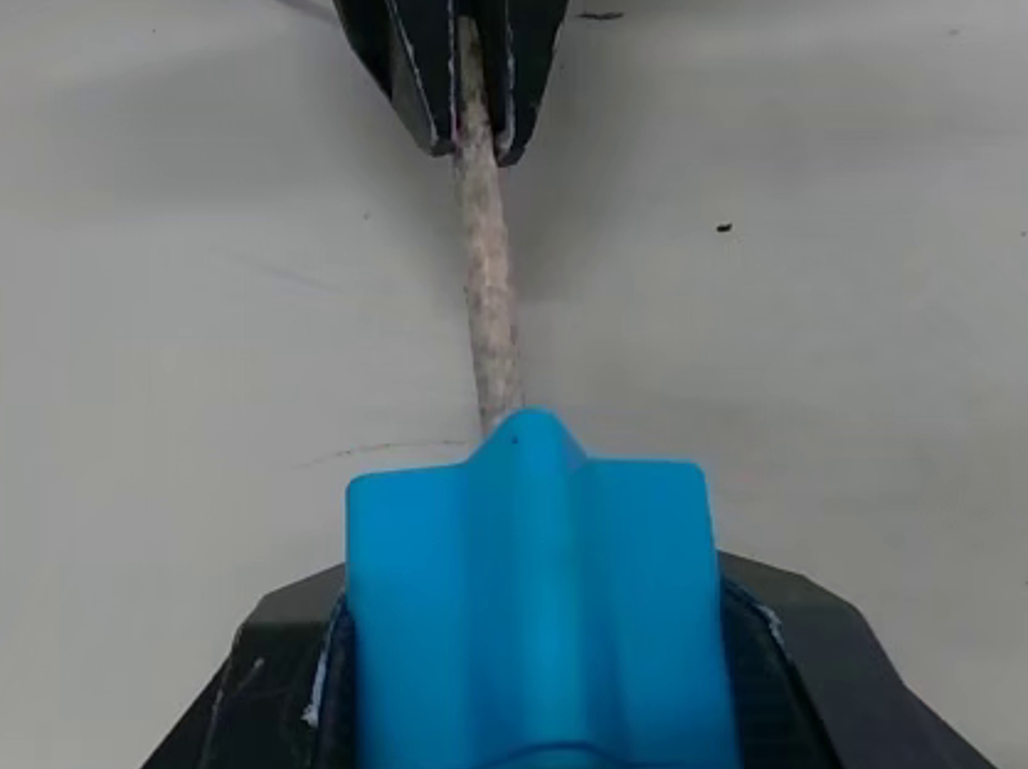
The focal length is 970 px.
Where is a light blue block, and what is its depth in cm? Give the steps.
Pixel: (536, 577)
Edge pixels: (355, 626), (719, 602)
Size in the image = √((719 - 355)² + (626 - 602)²) = 365 px
Real size ≈ 3.0 cm
Depth = focal length × real size / size in the image = 970 × 3.0 / 365 = 8.0 cm
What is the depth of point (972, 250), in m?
0.113
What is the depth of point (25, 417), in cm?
11.4
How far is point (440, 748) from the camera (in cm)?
7.5
